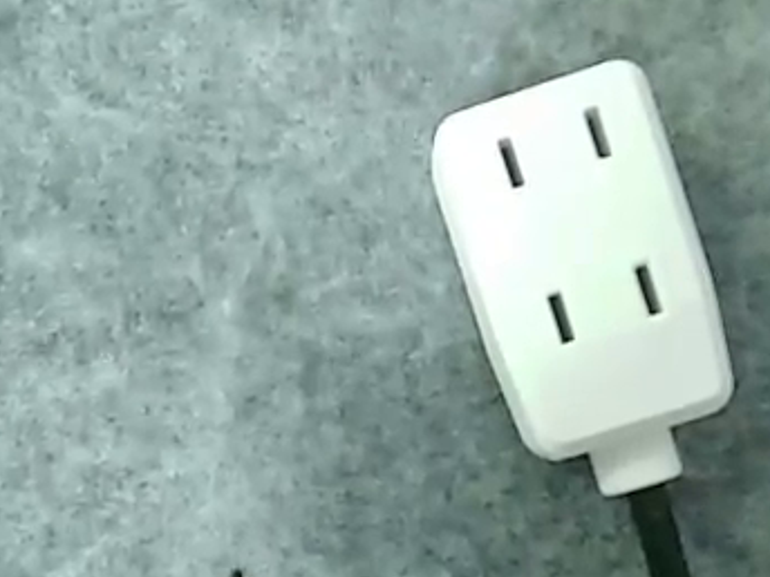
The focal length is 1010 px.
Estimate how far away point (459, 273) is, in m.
0.141
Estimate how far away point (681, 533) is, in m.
0.139
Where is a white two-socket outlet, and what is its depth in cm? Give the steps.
Pixel: (556, 175)
Edge pixels: (527, 90), (653, 482)
Size in pixels = √((653 - 527)² + (482 - 90)²) = 412 px
Physical size ≈ 5.1 cm
Depth = focal length · physical size / size in pixels = 1010 · 5.1 / 412 = 12.5 cm
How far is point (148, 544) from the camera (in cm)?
14.4
